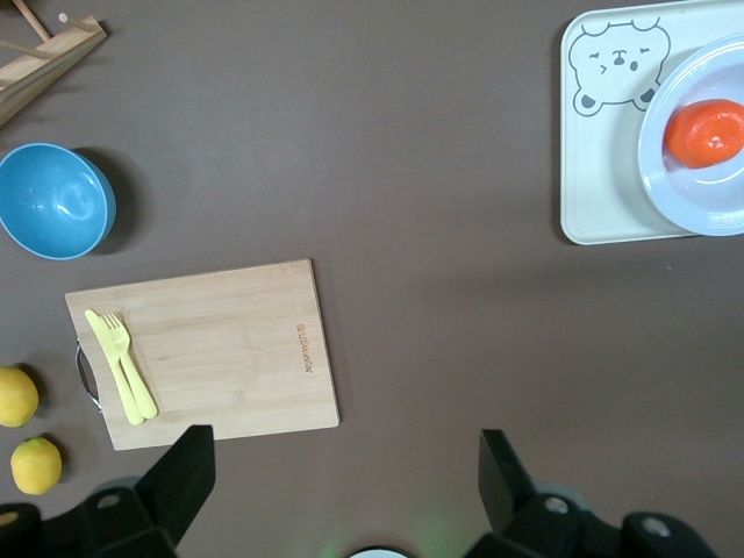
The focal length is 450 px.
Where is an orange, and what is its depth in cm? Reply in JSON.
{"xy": [703, 134], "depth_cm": 49.2}
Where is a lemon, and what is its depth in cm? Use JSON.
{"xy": [35, 459], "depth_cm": 62.5}
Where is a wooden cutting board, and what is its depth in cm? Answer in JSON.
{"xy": [228, 351], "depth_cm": 60.4}
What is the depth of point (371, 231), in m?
0.58
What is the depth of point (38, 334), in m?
0.62
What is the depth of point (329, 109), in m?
0.54
